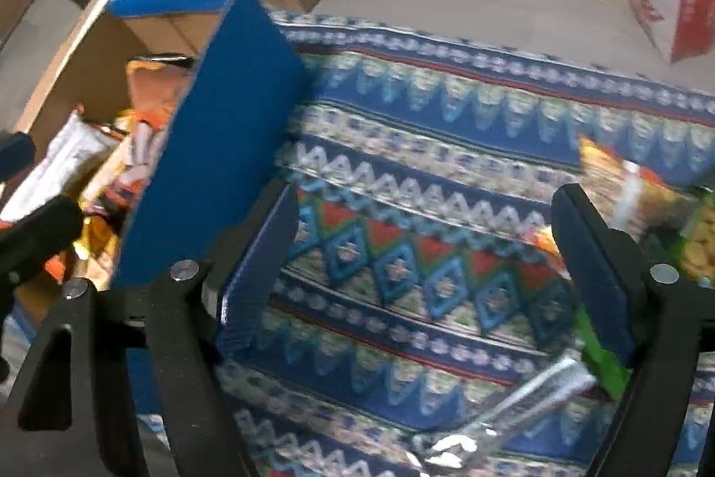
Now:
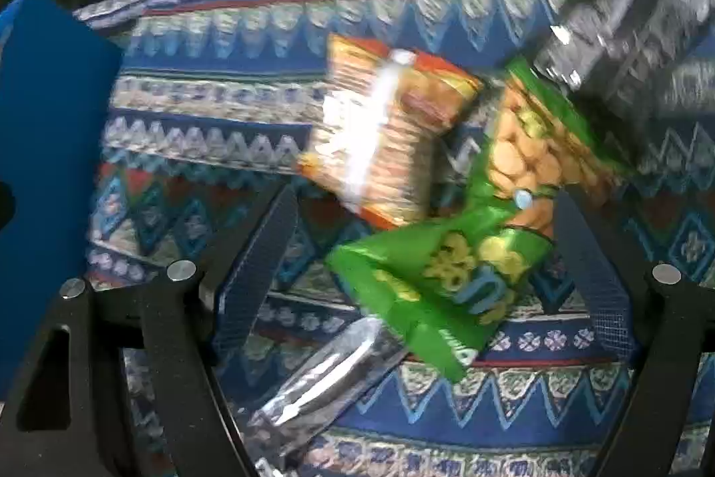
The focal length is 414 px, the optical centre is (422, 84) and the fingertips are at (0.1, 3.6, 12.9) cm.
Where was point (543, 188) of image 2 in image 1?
out of view
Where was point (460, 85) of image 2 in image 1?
[670, 197]
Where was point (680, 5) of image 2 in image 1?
out of view
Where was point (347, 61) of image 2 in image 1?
[603, 165]
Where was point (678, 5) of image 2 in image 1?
out of view
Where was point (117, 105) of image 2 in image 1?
[315, 133]
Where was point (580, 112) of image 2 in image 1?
out of view
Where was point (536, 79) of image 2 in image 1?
out of view
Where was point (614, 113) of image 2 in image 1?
out of view
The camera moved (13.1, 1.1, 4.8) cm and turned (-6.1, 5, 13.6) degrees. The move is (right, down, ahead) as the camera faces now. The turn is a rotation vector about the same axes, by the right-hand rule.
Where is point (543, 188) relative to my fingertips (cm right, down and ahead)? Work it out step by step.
Match in image 1: out of view, so can't triangulate
Estimated depth ≈ 15.4 cm
Right of the camera ≈ 4.8 cm
Down from the camera ≈ 4.1 cm
Offset = (right, down, depth) - fingertips = (4.8, 4.1, 15.4) - (0.1, 3.6, 12.9) = (4.7, 0.5, 2.5) cm
Would closing now pinch that exact spot? no
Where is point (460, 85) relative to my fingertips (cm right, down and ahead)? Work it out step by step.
Match in image 1: (670, 197)
Lens distortion: too large to triangulate
Estimated depth ≈ 19.5 cm
Right of the camera = (x - centre x) × depth / focal length = (460 - 422) × 19.5 / 414 = 1.8 cm
Down from the camera = (y - centre y) × depth / focal length = (85 - 84) × 19.5 / 414 = 0.0 cm
Offset = (right, down, depth) - fingertips = (1.8, 0.0, 19.5) - (0.1, 3.6, 12.9) = (1.7, -3.6, 6.6) cm
Would closing now pinch that exact spot? no
